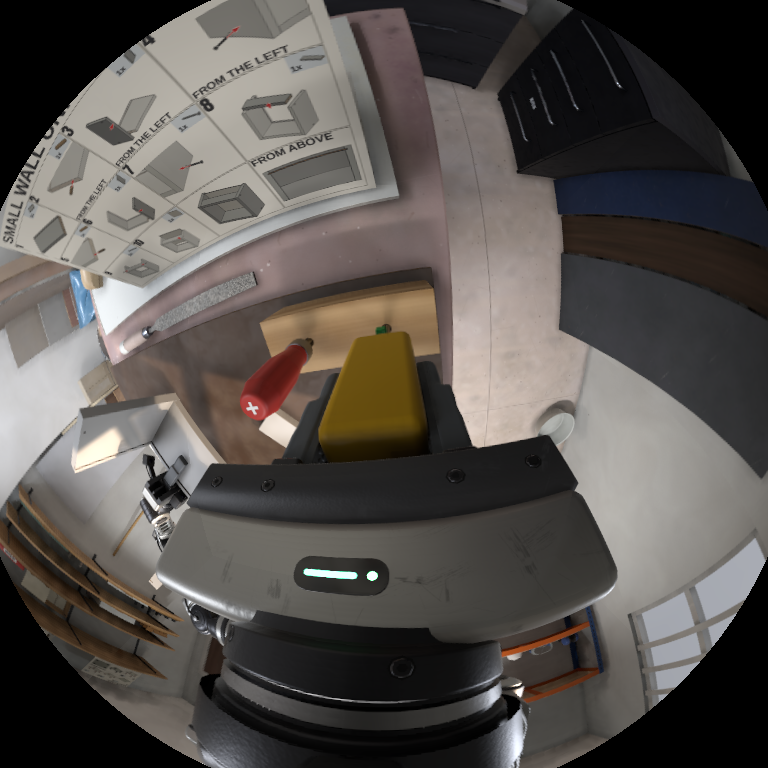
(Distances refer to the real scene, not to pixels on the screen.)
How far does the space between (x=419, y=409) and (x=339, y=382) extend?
4.5 centimetres

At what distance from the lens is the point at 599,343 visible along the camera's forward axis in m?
0.893

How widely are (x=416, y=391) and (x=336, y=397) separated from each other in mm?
34

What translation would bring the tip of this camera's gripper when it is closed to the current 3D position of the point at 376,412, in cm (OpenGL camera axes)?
(-0.2, -1.2, 5.9)

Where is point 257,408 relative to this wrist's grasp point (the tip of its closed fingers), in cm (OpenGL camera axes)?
(-8.4, -1.8, -0.3)

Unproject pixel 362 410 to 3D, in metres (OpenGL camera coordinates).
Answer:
(-0.008, -0.010, -0.096)

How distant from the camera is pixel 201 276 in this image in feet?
0.979

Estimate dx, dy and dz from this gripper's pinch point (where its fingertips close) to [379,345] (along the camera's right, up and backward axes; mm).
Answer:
(-2, 22, -2)

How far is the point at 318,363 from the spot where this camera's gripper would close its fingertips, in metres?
0.147

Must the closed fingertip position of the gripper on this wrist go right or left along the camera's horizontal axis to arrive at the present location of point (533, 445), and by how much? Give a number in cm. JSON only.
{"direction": "right", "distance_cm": 4.1}

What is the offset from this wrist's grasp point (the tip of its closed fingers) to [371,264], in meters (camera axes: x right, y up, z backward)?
(-0.015, 0.149, -0.143)

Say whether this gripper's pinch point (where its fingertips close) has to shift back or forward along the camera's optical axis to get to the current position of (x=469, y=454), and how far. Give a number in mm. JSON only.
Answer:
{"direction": "back", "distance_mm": 91}

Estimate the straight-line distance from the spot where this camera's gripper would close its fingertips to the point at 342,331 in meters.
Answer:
0.126

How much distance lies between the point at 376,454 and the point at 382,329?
4.49 inches

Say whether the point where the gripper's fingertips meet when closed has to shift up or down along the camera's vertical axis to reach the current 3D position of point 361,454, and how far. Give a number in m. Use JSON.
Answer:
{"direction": "down", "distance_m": 0.028}

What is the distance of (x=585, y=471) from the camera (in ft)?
4.275

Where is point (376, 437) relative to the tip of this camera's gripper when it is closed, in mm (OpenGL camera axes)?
(-2, -20, 65)

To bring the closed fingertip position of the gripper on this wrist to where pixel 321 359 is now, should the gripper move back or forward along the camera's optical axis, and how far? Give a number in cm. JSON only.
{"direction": "forward", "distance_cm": 12.3}

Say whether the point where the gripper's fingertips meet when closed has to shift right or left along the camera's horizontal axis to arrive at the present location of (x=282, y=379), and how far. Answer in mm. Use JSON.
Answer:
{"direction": "left", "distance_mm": 74}

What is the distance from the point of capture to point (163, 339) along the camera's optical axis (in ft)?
1.157
